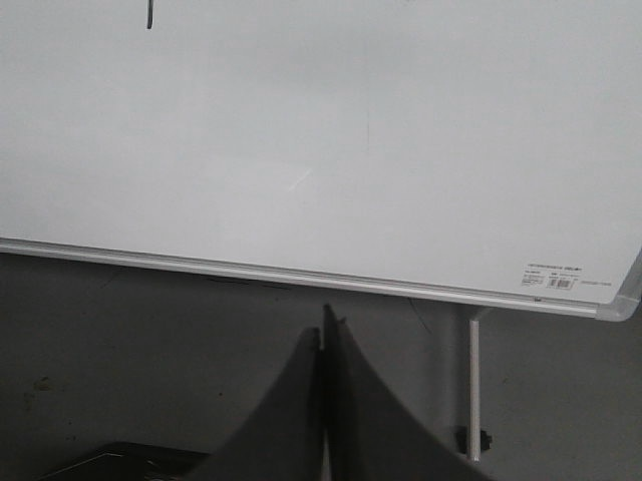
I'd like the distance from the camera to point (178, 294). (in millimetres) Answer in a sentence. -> The distance from the camera to point (178, 294) is 1172 mm.
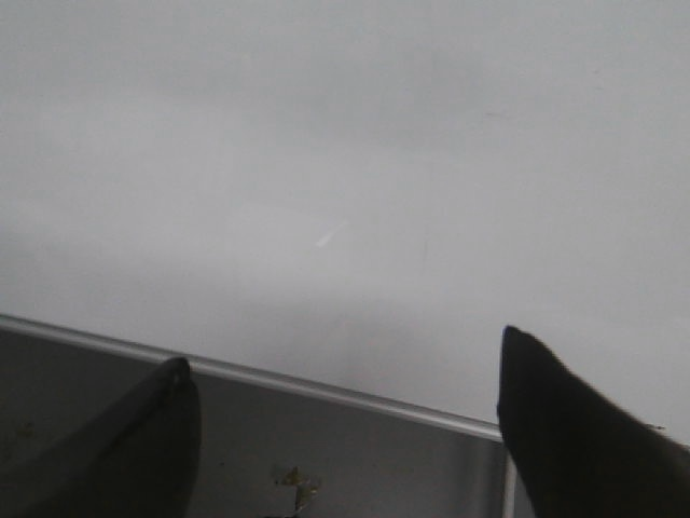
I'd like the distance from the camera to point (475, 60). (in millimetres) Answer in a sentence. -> The distance from the camera to point (475, 60) is 276 mm.
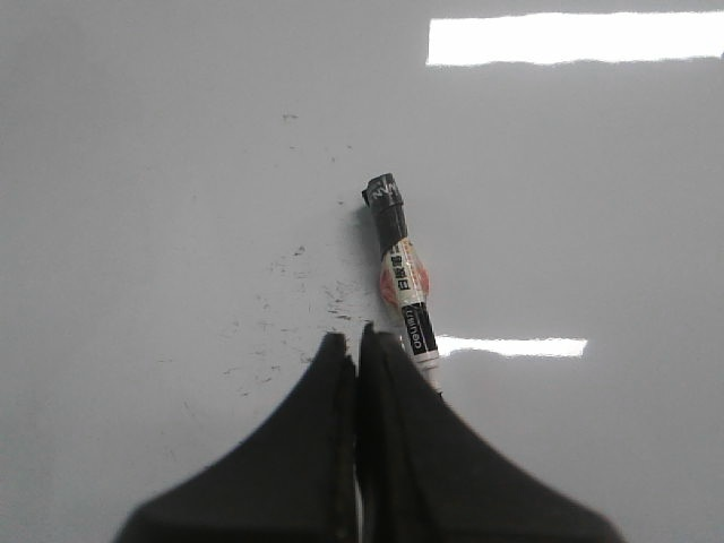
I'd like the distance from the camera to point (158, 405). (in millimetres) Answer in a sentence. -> The distance from the camera to point (158, 405) is 328 mm.
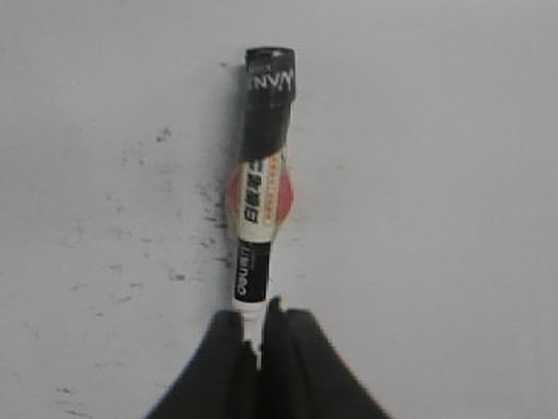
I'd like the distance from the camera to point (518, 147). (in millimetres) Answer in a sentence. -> The distance from the camera to point (518, 147) is 334 mm.
